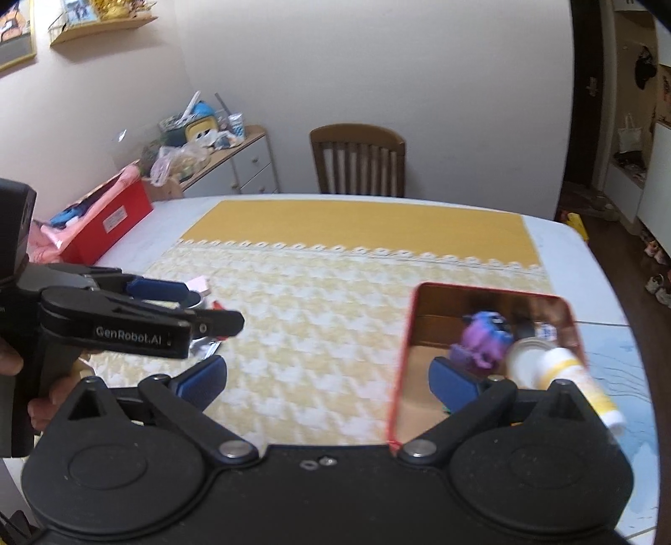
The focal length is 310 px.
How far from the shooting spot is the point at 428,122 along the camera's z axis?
1.039m

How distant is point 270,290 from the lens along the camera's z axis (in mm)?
444

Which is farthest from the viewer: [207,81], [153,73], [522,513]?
[207,81]

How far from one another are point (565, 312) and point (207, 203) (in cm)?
77.1

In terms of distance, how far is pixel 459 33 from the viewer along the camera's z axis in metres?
0.763

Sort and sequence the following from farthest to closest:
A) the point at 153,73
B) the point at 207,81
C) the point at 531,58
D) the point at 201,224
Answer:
the point at 207,81 > the point at 153,73 > the point at 531,58 > the point at 201,224

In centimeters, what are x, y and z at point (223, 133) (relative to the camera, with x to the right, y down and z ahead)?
(-40.8, -59.1, 106.2)

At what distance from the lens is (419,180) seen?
121.2 cm

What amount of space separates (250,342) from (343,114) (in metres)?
1.067

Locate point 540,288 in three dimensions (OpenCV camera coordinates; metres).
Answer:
(0.299, 0.003, 0.369)

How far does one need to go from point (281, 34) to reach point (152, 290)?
121.6 cm

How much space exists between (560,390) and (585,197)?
9.775ft

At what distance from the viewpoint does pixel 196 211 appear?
27.93 inches

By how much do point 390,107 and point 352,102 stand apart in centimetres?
14.7

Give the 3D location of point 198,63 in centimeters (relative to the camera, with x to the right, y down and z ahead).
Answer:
(-58.3, -99.8, 104.8)

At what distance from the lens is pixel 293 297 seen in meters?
0.426

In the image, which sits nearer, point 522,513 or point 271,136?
point 522,513

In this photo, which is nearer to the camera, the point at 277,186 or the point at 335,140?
the point at 335,140

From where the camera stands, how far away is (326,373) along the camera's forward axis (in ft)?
1.073

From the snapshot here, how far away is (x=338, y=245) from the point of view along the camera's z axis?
1.657 feet

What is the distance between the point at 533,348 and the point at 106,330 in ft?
1.184

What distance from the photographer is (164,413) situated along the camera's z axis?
66mm

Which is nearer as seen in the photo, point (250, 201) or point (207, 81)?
point (250, 201)
